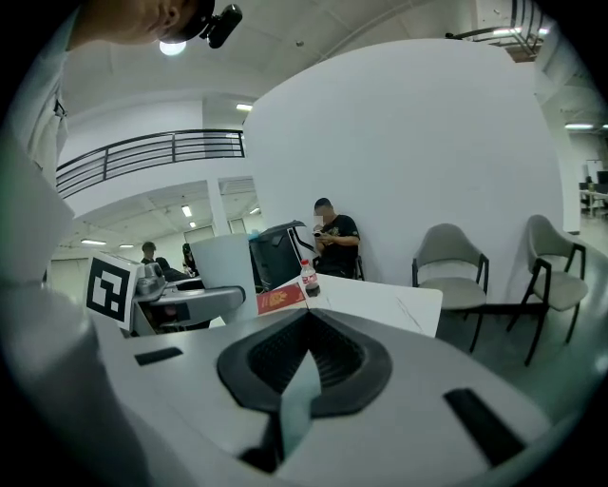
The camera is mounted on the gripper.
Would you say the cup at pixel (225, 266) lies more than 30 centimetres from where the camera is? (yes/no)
No
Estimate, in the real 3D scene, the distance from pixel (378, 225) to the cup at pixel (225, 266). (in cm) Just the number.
133.7
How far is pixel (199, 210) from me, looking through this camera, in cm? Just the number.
417.0
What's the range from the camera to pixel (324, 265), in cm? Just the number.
125.8
